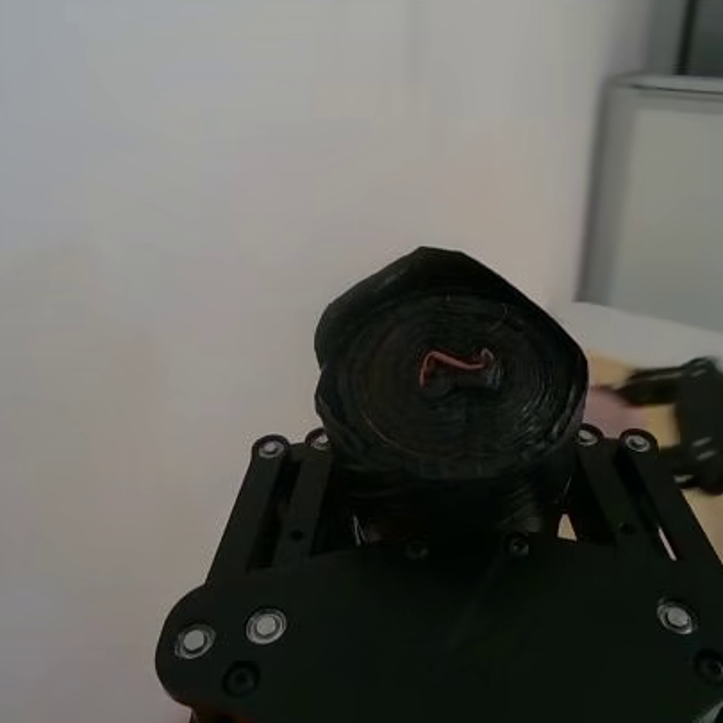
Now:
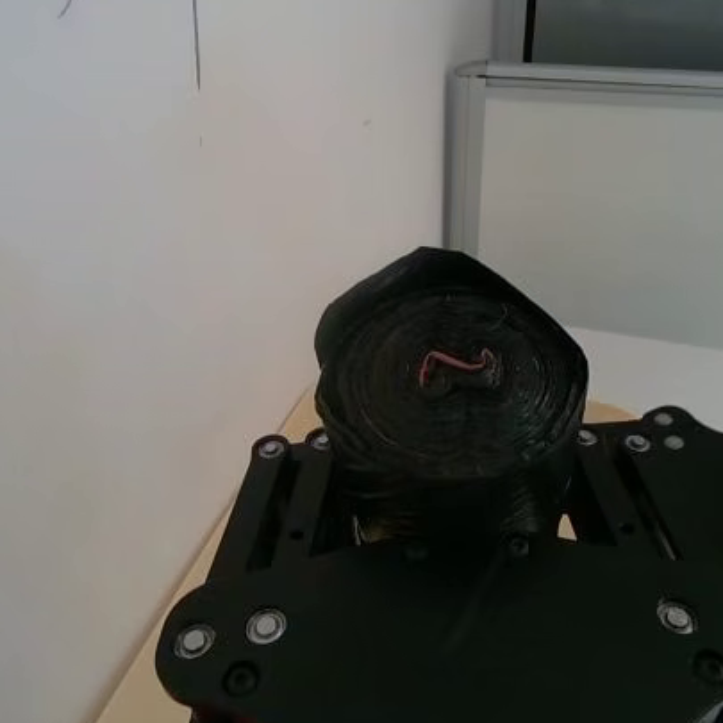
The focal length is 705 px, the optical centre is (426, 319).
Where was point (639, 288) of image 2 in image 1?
out of view
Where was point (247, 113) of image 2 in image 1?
[442, 106]
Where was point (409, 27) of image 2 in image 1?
[575, 39]
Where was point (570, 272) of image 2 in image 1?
[710, 280]
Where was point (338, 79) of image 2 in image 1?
[513, 83]
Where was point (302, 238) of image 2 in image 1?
[470, 220]
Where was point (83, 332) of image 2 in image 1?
[313, 270]
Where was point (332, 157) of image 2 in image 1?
[501, 152]
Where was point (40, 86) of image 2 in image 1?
[312, 73]
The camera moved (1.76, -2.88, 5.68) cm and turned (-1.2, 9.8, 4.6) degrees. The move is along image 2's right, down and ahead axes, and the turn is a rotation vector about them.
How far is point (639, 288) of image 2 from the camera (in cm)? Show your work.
In image 1: out of view, so can't triangulate
Depth ≈ 76.4 cm
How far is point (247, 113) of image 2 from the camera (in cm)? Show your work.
In image 1: (442, 106)
Lens distortion: small
With the camera's turn undone = (442, 106) rotated by (1.2, -9.8, -4.6) degrees = (302, 91)
Disparity in x = 302 − 247 = 55 px
Pixels from centre = 302 − 426 = -124 px
Depth = (focal length × move right − pixels from centre × move ahead) ÷ disparity = (705 × 1.76 − (-124) × 5.68) ÷ 55 = (1240.8 − (-704.32)) ÷ 55 = 1945.12 ÷ 55 = 35.4 cm
